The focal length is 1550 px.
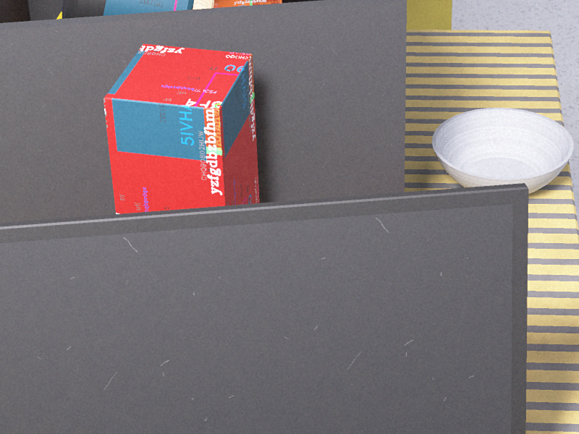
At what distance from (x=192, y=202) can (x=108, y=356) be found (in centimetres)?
14.9

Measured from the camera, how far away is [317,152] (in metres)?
1.106

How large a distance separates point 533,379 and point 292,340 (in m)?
0.241

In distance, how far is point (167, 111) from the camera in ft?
3.138

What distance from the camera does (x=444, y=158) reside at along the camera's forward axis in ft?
4.028

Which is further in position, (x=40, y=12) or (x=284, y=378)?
(x=40, y=12)

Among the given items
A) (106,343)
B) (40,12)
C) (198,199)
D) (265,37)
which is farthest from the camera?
(40,12)

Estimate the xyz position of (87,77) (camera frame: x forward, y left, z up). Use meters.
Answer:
(1.055, 0.138, 0.095)

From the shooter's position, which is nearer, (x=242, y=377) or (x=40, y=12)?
(x=242, y=377)

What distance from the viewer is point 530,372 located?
3.481 ft

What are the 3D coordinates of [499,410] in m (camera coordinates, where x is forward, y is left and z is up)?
(0.912, -0.124, -0.114)

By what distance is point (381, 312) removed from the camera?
881 millimetres

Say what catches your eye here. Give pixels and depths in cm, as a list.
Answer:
- bowl [502, 147]: 129.1 cm

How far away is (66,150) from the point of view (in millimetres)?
1085

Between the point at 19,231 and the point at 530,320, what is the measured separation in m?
0.420

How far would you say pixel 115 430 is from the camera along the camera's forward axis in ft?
2.935

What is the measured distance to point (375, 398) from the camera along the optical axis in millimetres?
902

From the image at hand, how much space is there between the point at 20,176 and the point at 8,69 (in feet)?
0.279
